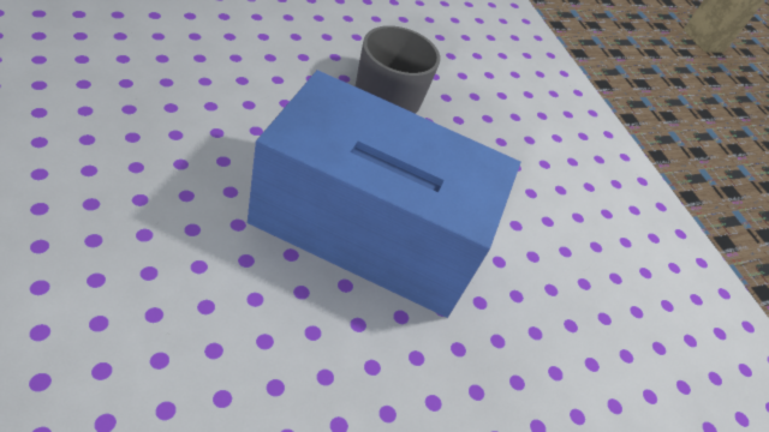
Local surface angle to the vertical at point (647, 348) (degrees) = 90
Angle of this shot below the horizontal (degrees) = 48
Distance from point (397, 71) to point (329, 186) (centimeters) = 14
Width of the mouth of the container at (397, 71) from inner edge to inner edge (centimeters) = 5
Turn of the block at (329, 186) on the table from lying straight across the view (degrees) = 22
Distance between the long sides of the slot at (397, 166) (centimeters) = 1
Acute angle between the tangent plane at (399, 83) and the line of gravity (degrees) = 2
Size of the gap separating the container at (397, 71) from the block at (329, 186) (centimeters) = 6
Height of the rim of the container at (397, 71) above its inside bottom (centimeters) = 4
